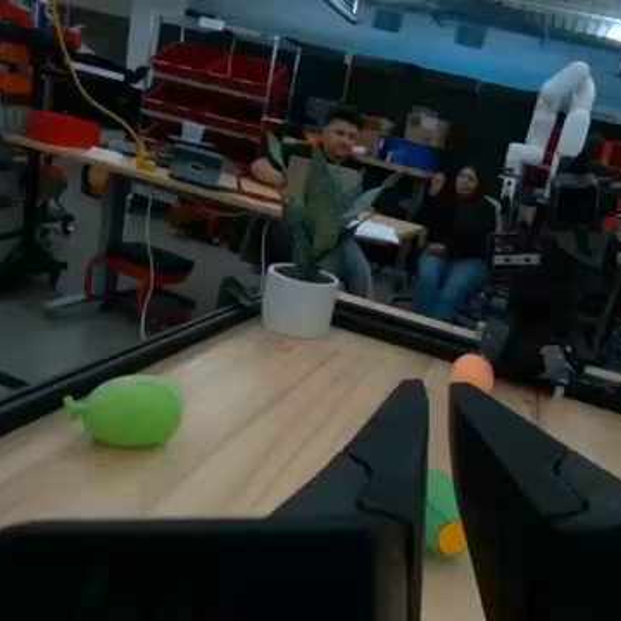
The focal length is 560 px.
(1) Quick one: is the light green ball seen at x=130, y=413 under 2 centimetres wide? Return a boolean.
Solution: false
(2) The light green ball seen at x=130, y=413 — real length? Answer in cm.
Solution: 8.2
